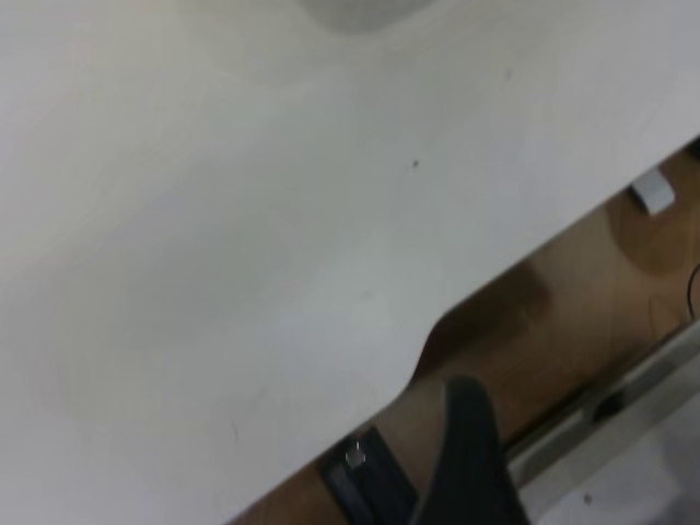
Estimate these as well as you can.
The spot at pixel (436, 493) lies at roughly 89mm from the camera.
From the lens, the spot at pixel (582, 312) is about 1316mm away.
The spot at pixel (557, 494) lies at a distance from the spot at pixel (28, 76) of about 949mm.
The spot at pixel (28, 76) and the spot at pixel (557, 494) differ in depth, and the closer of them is the spot at pixel (28, 76).
